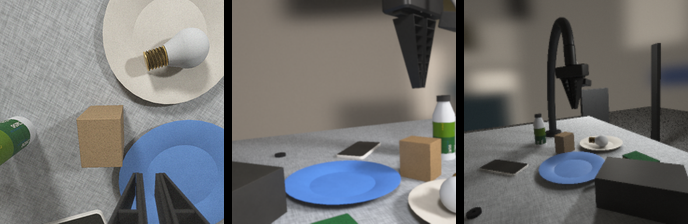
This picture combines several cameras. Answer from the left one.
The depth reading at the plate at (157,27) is 0.221 meters.
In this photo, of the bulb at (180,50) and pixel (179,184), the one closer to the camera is the bulb at (180,50).
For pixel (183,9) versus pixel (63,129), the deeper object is pixel (63,129).
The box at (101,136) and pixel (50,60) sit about 0.138 meters from each other.
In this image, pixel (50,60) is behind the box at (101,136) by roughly 0.056 meters.
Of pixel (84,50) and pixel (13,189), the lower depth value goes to pixel (84,50).
